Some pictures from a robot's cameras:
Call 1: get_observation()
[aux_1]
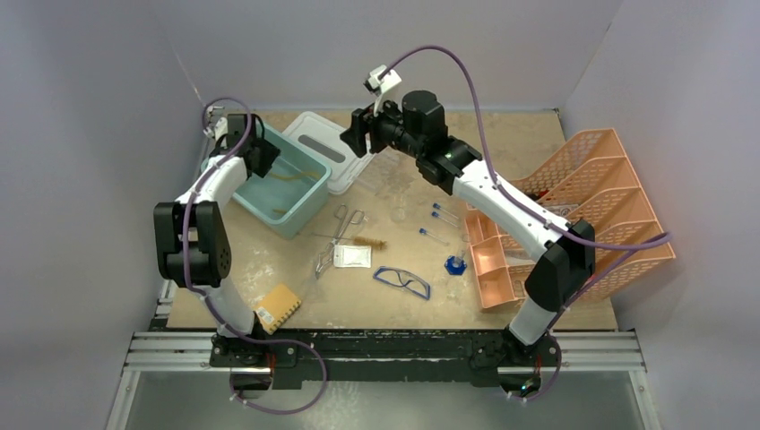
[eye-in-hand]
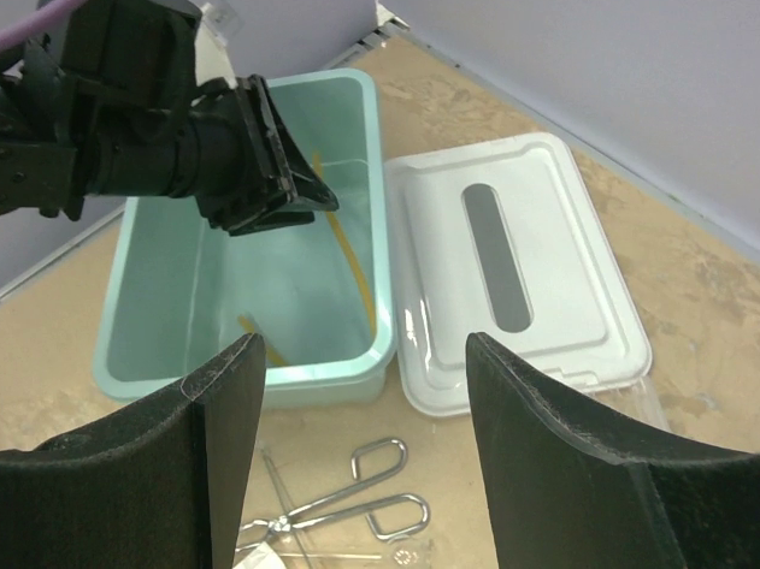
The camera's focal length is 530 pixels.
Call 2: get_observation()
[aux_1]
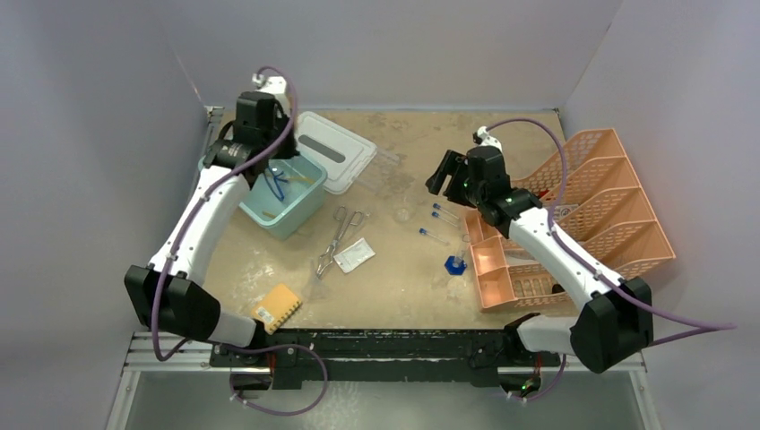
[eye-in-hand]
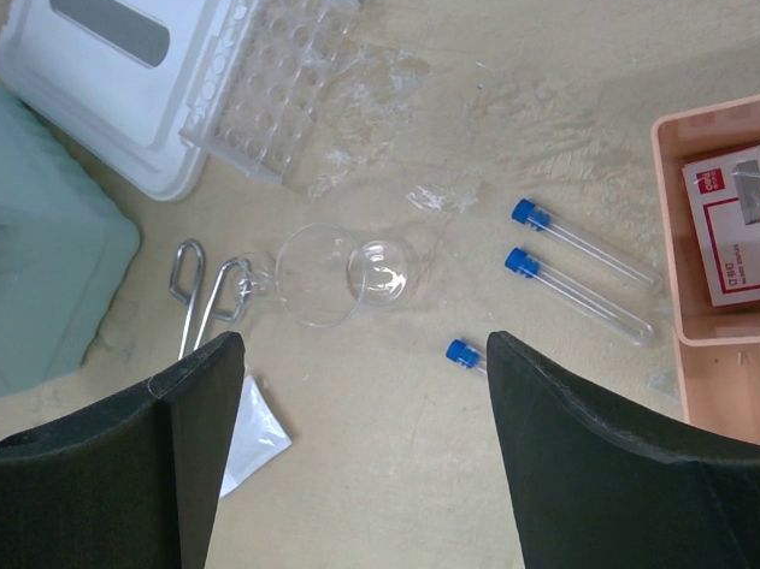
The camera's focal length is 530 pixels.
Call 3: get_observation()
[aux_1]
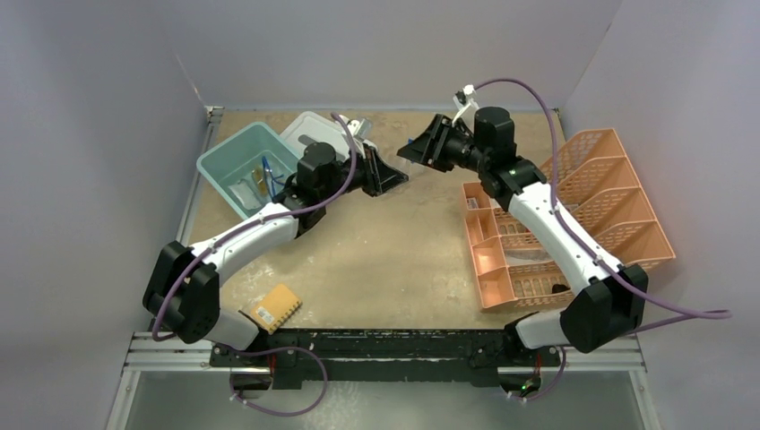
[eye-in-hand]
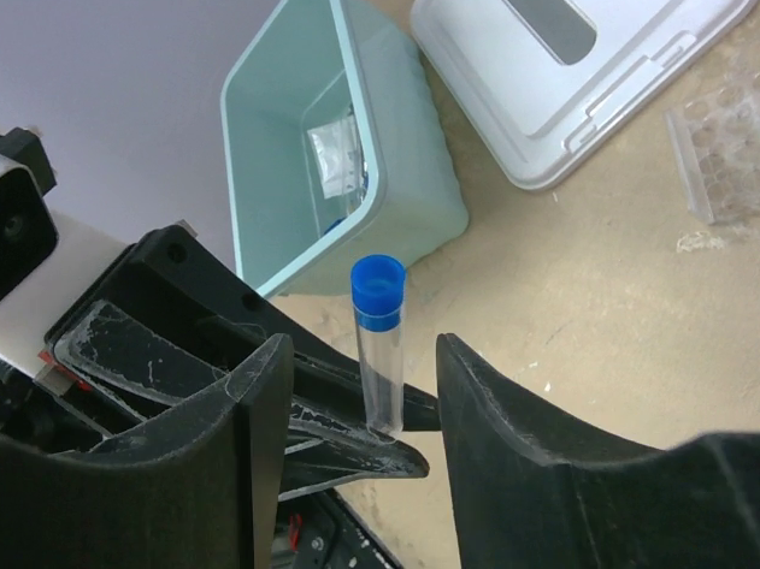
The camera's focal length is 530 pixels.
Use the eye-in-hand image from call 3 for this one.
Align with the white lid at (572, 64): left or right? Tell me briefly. Right, as far as I can tell.
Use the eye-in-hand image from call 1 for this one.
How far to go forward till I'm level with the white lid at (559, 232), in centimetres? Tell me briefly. The white lid at (559, 232): 27.8 cm.
